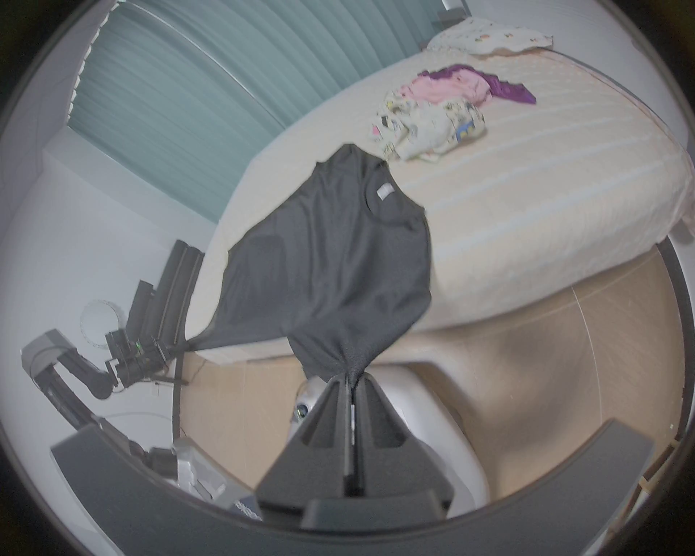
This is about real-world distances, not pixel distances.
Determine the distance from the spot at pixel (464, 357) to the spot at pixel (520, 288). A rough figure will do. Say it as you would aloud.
Three hundred sixty-nine millimetres
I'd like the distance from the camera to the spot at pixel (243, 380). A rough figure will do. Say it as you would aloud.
Nine hundred ninety-three millimetres
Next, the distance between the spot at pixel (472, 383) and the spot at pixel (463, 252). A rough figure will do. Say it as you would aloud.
Four hundred seventy-six millimetres
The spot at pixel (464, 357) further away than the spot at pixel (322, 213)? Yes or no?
Yes
